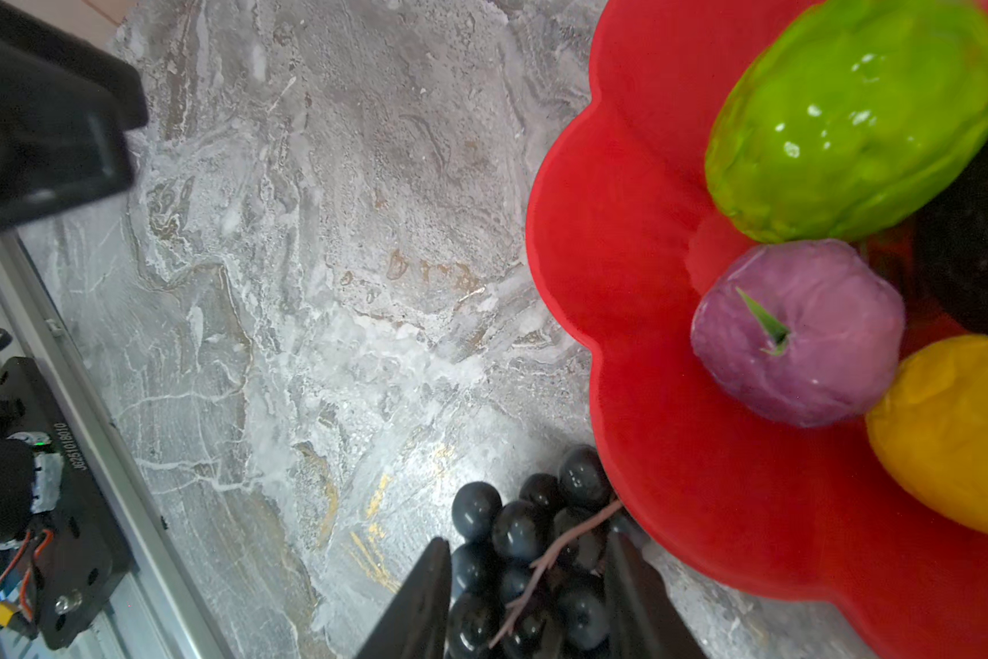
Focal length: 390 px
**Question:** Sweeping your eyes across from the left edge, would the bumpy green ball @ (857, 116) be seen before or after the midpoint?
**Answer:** after

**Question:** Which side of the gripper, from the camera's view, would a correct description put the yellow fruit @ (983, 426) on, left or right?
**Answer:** right

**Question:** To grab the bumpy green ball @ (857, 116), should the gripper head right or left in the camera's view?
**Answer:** right

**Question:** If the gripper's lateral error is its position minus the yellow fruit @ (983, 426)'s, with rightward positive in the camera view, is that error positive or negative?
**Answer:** negative

